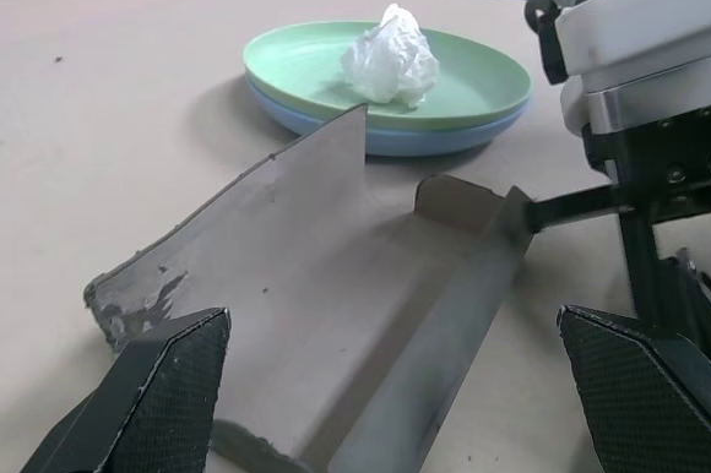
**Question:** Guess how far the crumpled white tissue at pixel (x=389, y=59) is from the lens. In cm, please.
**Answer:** 29.5 centimetres.

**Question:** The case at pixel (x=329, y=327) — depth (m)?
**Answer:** 0.189 metres.

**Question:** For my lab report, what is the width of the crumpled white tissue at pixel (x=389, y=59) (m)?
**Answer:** 0.053 metres.

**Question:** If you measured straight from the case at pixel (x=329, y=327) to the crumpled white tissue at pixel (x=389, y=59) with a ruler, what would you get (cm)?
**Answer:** 19.0 centimetres.

